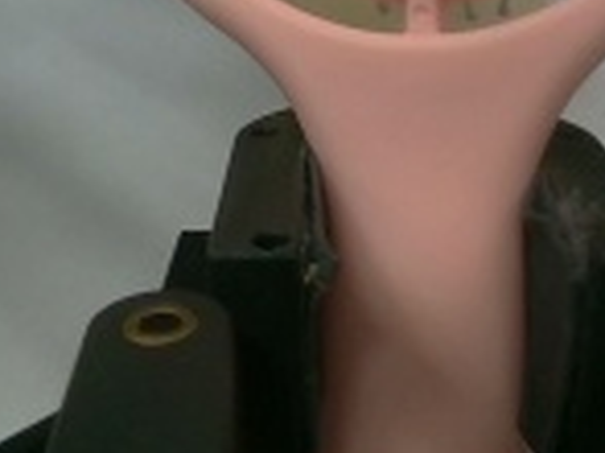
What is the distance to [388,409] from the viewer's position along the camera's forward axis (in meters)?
0.077

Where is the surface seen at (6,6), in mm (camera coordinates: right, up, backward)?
(-104, 78, -310)

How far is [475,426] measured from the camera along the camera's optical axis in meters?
0.076

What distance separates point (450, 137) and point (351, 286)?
15 mm

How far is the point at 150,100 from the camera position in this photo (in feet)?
0.909

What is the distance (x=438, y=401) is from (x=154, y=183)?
0.189 meters

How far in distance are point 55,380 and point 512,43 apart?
0.171 m

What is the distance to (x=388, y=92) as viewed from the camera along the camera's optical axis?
0.240 ft

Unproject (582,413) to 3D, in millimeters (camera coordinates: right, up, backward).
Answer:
(21, -14, -68)

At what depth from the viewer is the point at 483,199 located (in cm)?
7.4

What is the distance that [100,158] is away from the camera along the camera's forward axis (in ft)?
0.858

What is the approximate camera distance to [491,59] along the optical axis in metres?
0.071

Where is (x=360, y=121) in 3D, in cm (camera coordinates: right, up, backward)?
(0.5, 0.9, -7.4)

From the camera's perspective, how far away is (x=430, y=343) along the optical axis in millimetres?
75

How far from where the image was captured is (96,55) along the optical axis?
11.46 inches

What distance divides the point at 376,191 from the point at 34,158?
20.7cm
